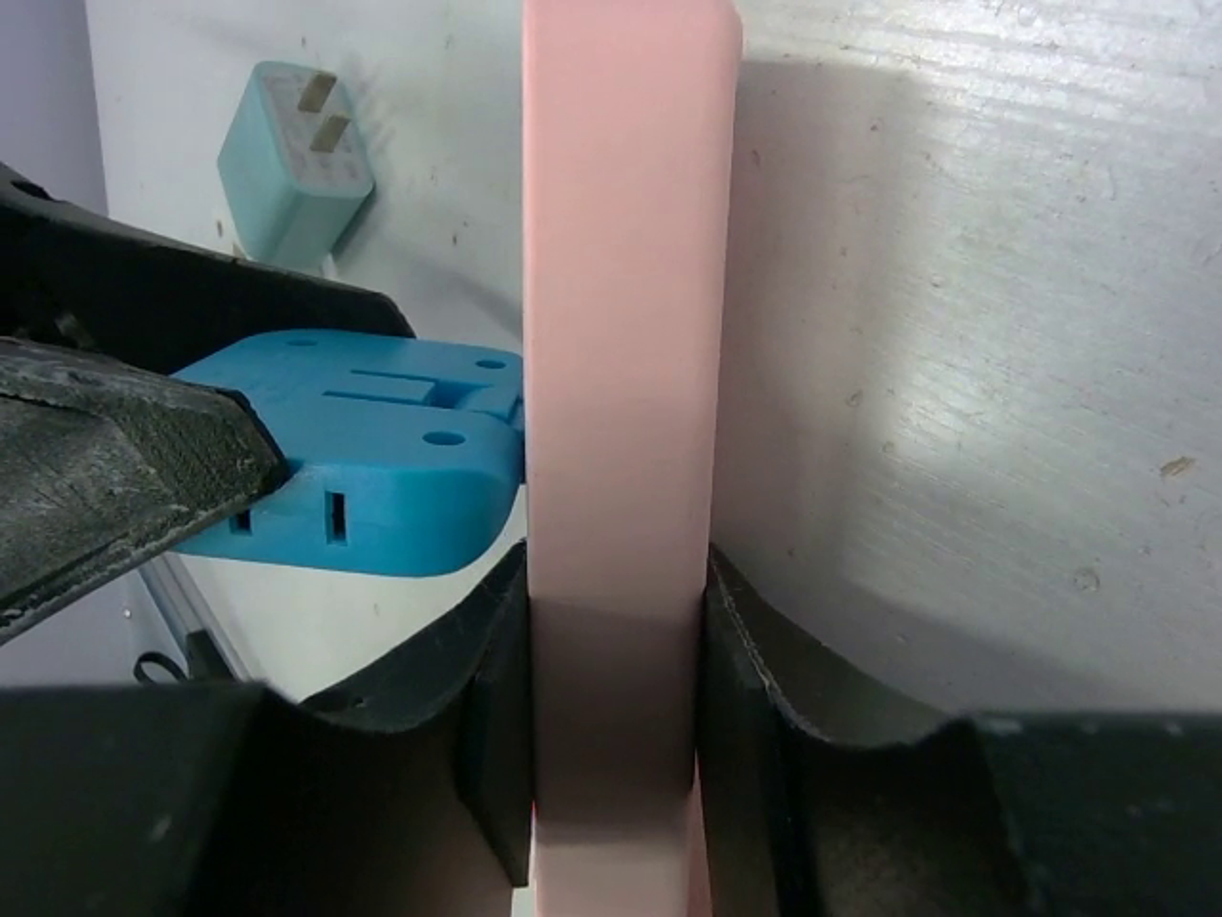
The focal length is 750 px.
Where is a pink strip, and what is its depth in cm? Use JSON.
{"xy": [631, 77], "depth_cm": 9.2}
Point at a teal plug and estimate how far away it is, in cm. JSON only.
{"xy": [294, 163], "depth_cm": 20.4}
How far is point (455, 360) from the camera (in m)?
0.139
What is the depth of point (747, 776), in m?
0.083
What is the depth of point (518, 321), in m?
0.181
